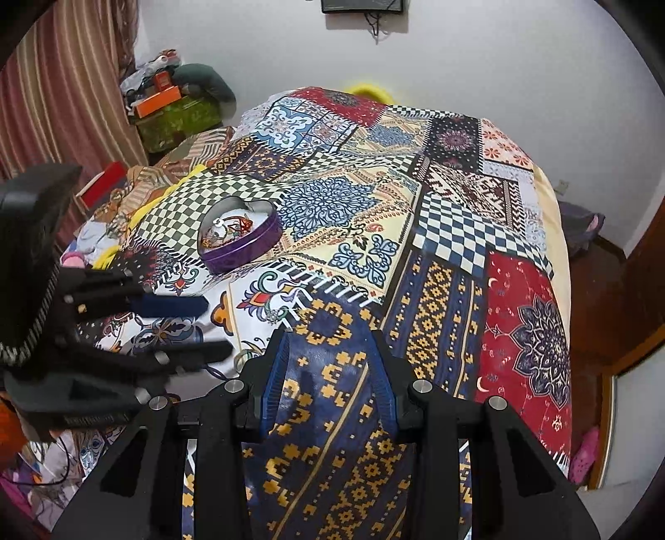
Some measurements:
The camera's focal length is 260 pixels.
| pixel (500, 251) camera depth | 244 mm. |
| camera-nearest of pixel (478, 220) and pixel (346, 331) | Pixel (346, 331). |
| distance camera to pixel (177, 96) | 1058 mm. |
